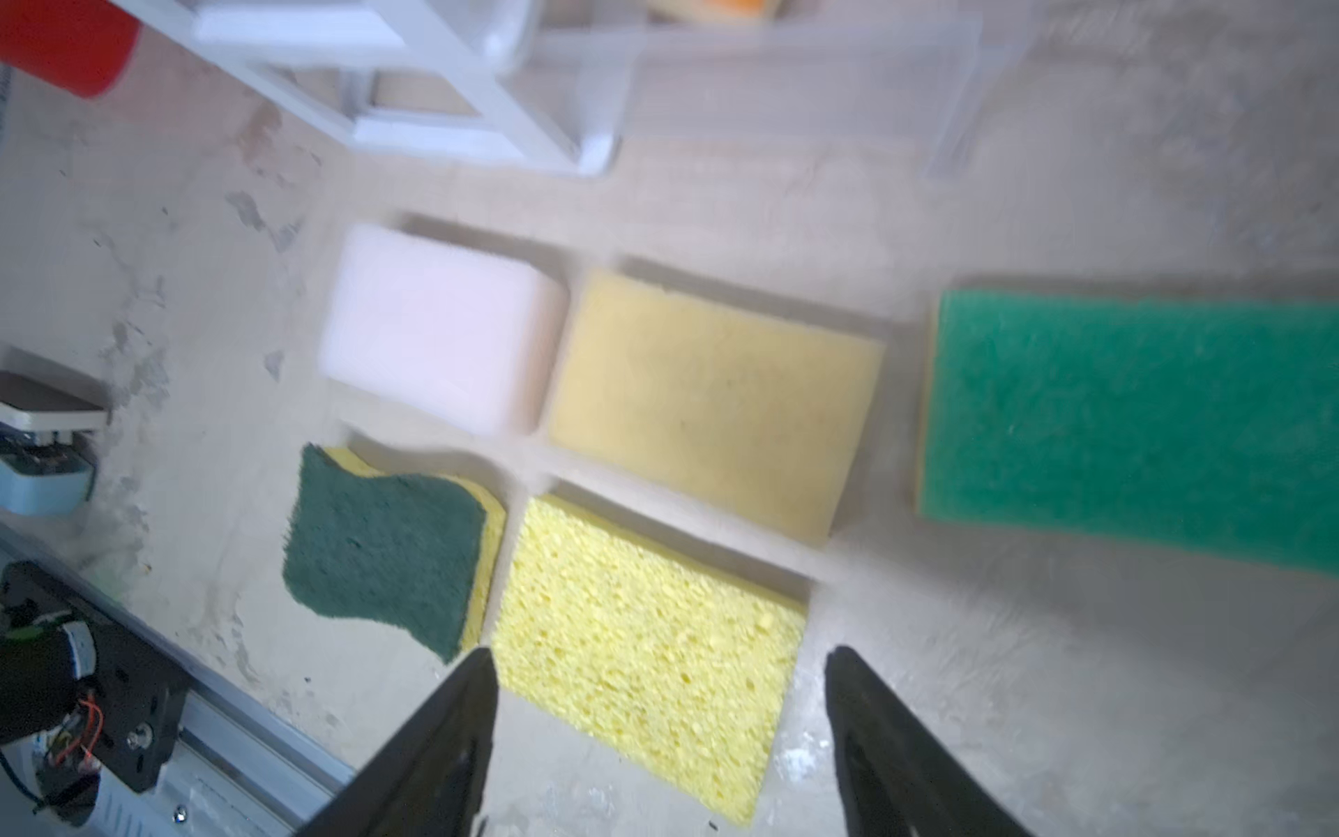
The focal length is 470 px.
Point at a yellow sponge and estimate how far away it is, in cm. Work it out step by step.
Position in the image: (639, 643)
Opposite edges: (503, 598), (778, 717)
Size in pixels = √((778 - 503)² + (717 - 598)²) = 300 px
Physical size ≈ 12.2 cm
Depth = focal length × physical size / size in pixels = 470 × 12.2 / 300 = 19.1 cm
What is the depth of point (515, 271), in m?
0.20
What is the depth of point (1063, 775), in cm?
15.7
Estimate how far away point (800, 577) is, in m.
0.19
